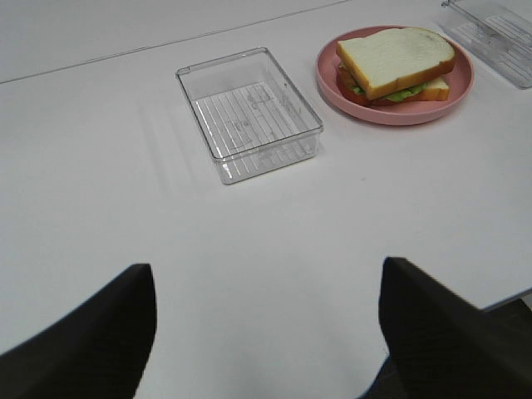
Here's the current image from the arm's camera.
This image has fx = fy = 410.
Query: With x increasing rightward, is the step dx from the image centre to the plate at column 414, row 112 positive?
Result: yes
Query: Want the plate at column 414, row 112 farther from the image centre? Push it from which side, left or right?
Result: left
